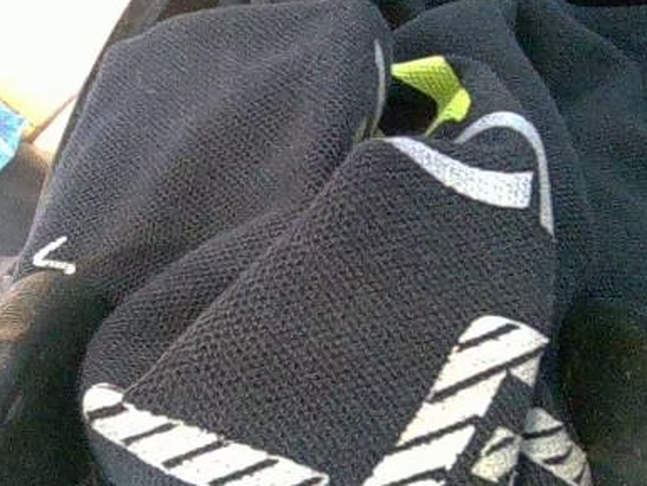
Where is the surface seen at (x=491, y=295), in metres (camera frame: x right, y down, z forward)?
(0.018, 0.006, 0.075)

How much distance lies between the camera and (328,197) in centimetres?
7.7

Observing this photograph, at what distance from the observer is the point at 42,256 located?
0.333ft

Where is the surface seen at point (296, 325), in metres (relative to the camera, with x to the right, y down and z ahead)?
(-0.003, 0.009, 0.073)

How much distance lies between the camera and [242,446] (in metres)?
0.070

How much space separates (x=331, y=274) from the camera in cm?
7.5

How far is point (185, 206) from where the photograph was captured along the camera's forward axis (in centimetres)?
9.8

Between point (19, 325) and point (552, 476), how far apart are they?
63 mm

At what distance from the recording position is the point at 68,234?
0.336ft

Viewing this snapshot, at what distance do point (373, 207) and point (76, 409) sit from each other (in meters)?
0.045

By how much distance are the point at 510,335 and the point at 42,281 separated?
2.41 inches

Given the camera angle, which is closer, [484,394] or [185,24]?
[484,394]

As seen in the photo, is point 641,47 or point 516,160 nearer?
point 516,160

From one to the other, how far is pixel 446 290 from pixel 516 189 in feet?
0.051

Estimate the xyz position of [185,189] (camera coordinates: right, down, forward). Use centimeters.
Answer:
(-2.0, -0.8, 9.9)

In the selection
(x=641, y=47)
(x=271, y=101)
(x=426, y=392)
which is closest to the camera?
(x=426, y=392)

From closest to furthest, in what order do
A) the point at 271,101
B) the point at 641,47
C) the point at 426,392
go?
1. the point at 426,392
2. the point at 271,101
3. the point at 641,47

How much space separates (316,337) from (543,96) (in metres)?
0.061

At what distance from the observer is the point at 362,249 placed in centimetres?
7.6

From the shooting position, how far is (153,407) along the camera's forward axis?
7.2 centimetres

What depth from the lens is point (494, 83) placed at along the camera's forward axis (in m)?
0.097

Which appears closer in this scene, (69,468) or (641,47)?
(69,468)

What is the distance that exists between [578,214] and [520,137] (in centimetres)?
2.0
